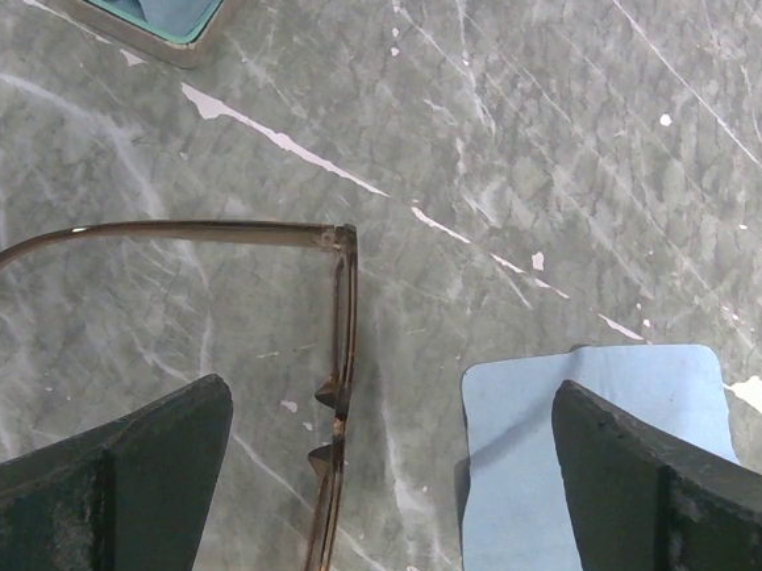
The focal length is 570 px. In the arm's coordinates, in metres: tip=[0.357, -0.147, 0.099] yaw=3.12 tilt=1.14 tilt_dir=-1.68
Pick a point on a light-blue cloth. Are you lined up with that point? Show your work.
Light-blue cloth: pixel (658, 380)
Going straight down, the gripper lands at: (354, 412)
Offset right in the picture ≈ 0.141 m
Offset up in the picture ≈ 0.018 m
Picture right, in the arm's axes = (cos(yaw), sin(yaw)) = (cos(3.12), sin(3.12)) = (-1.000, 0.022)
Picture up, in the arm's axes = (-sin(yaw), cos(yaw)) = (-0.022, -1.000)
Move = offset right × picture right + offset up × picture up = 0.141 × (-1.000, 0.022) + 0.018 × (-0.022, -1.000) = (-0.141, -0.015) m
Target = tip + move = (0.357, -0.147) + (-0.141, -0.015) = (0.216, -0.162) m
Distance to move = √((-0.141)² + (-0.015)²) = 0.142 m
Lined up (within 0.02 m)? 0.142 ≥ 0.02, so no
